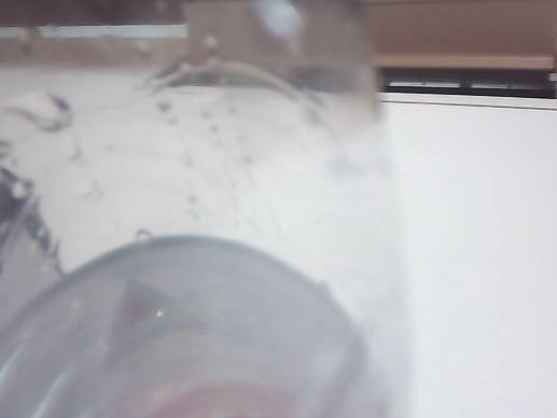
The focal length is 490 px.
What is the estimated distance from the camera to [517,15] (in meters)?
0.416

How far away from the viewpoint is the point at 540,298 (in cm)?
22.1

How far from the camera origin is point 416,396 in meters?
0.193

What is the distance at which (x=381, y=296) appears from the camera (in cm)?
32.9

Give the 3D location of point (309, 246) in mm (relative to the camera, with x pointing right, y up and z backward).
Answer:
(24, -29, -384)

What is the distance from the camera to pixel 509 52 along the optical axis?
0.434 m

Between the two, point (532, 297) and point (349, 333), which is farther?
point (349, 333)

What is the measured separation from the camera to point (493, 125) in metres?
0.344

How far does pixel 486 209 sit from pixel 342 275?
11.7 cm

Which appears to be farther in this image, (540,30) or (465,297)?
(540,30)

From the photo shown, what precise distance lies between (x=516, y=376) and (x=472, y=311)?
0.034m

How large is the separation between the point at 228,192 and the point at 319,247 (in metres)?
0.100

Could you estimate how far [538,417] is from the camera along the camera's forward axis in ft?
0.591

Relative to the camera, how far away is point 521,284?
229mm

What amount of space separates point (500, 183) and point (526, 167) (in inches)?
0.94

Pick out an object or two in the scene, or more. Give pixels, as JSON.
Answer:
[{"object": "clear bottle", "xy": [238, 201]}]

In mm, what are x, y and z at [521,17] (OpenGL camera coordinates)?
(206, 162, -416)

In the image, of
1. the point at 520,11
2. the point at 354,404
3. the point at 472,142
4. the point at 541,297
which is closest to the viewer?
the point at 541,297
